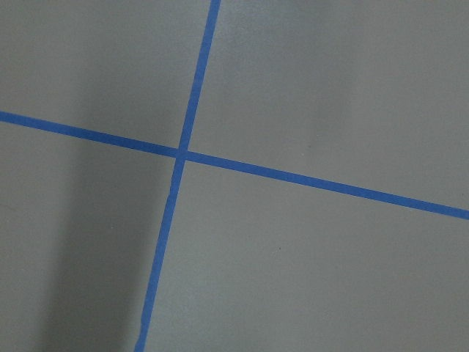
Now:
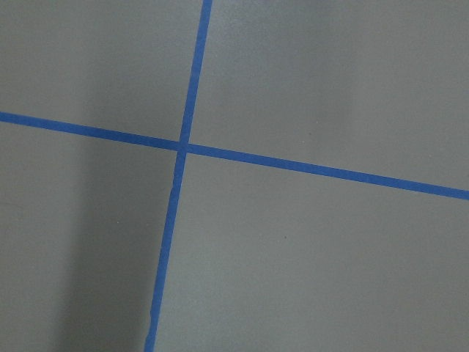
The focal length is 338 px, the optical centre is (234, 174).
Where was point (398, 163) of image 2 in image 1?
[394, 179]
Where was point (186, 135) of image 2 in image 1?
[185, 142]
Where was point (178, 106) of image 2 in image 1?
[178, 113]
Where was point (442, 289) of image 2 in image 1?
[430, 305]
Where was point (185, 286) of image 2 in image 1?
[177, 293]
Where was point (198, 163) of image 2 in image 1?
[196, 170]
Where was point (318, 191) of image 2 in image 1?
[314, 204]
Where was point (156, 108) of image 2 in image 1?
[156, 113]
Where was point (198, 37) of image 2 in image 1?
[202, 44]
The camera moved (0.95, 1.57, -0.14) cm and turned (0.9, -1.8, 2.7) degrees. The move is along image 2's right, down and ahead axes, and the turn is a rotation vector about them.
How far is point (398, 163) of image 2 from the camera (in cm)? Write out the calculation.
Same point in image 1: (394, 179)
Lens distortion: small
With the camera's turn undone = (394, 179) rotated by (-0.9, 1.8, -2.7) degrees = (407, 177)
Parallax in y = 177 − 163 = 14 px
Pixels from centre = 177 − 174 = 3 px
Depth = (focal length × move down − pixels from centre × move ahead) ÷ parallax = (338 × 1.57 − 3 × (-0.14)) ÷ 14 = (530.66 − (-0.42)) ÷ 14 = 531.08 ÷ 14 = 37.9 cm
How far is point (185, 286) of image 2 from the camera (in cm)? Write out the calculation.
Same point in image 1: (177, 293)
Lens distortion: small
With the camera's turn undone = (177, 293) rotated by (-0.9, 1.8, -2.7) degrees = (193, 301)
Parallax in y = 301 − 286 = 15 px
Pixels from centre = 301 − 174 = 127 px
Depth = (focal length × move down − pixels from centre × move ahead) ÷ parallax = (338 × 1.57 − 127 × (-0.14)) ÷ 15 = (530.66 − (-17.78)) ÷ 15 = 548.44 ÷ 15 = 36.6 cm
